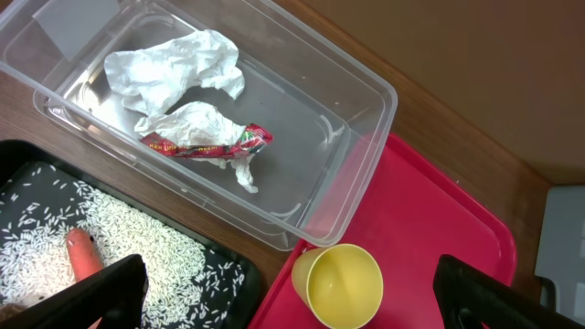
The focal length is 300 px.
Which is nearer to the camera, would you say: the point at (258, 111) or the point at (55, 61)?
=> Comparing the point at (258, 111) and the point at (55, 61), the smaller distance from the camera belongs to the point at (55, 61).
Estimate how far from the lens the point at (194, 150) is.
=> The camera sees the point at (194, 150) at a depth of 0.270 meters.
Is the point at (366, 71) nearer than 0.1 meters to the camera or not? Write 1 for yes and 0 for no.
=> 0
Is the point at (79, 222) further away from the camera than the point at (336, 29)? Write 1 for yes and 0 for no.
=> 0
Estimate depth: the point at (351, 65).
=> The point at (351, 65) appears at a camera distance of 0.308 meters.
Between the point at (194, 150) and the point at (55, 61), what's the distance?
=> The distance of the point at (194, 150) from the point at (55, 61) is about 0.161 meters.
